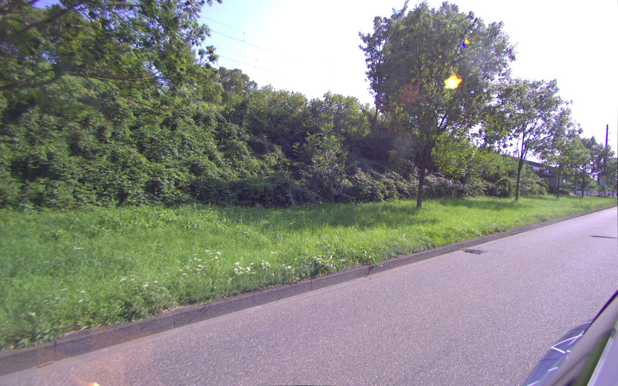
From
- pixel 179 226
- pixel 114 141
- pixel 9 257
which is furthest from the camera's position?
pixel 114 141

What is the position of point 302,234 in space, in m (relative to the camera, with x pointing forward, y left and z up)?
(7.31, 0.06, -0.98)

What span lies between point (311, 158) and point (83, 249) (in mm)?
11288

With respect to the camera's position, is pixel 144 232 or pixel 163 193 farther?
pixel 163 193

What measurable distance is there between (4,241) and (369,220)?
8.43 metres

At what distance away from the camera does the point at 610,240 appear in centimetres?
952

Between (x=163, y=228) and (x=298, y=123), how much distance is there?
39.3 feet

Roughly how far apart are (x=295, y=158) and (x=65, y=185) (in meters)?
9.93

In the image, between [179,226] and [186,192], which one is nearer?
[179,226]

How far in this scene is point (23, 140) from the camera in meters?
9.74

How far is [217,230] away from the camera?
7.21m

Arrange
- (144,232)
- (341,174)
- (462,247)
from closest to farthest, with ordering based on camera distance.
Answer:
(144,232) < (462,247) < (341,174)

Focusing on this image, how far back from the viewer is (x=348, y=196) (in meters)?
14.7

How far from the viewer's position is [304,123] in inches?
674

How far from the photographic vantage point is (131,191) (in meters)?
9.12

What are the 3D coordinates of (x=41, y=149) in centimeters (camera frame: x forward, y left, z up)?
(931, 769, 113)

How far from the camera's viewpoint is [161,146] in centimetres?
1227

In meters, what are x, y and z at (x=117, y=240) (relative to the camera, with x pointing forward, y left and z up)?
(6.07, 3.56, -0.93)

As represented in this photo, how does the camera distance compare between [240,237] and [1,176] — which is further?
[1,176]

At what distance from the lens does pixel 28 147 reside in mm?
9671

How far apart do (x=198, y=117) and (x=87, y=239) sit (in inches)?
422

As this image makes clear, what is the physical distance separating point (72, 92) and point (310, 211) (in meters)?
7.44

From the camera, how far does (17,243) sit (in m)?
5.36
